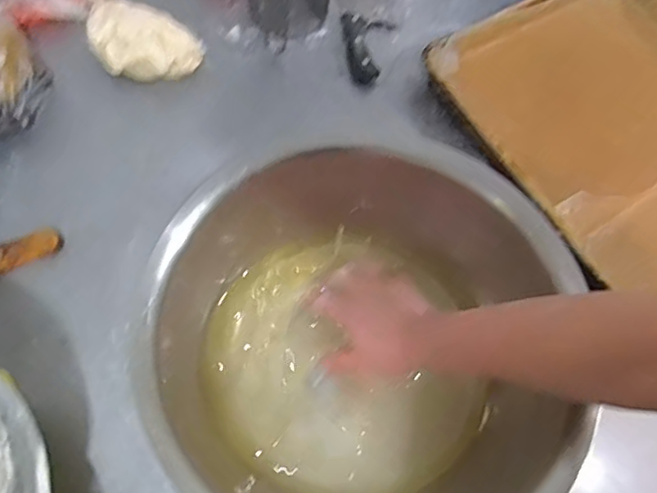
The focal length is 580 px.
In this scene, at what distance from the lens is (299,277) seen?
2.144ft

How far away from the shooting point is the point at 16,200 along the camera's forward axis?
0.701 m

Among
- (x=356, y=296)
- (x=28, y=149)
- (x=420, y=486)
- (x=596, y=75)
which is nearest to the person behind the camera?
(x=420, y=486)

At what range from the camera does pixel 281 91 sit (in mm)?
802

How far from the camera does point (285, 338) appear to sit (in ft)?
2.091

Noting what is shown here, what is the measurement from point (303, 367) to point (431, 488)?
0.182 meters

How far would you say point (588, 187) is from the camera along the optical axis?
777 mm

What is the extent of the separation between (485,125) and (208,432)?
0.500m

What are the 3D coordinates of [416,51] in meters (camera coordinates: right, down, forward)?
(0.128, -0.282, 0.860)

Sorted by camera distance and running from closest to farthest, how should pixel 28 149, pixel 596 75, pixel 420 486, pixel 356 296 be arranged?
pixel 420 486, pixel 356 296, pixel 28 149, pixel 596 75

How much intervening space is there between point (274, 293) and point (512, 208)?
0.272 metres

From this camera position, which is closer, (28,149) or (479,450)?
(479,450)

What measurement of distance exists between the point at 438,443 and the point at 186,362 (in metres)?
0.276

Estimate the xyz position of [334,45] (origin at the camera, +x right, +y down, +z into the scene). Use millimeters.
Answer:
(8, -284, 842)

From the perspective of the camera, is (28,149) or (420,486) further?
(28,149)

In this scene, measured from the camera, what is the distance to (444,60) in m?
0.767

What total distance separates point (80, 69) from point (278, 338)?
0.451m

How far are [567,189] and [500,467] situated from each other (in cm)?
37.8

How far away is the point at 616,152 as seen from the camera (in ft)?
2.611

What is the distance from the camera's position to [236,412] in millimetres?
592

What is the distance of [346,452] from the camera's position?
59.8 cm

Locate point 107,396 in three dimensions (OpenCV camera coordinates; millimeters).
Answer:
(-236, 161, 609)

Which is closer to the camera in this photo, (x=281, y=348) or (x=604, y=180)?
(x=281, y=348)
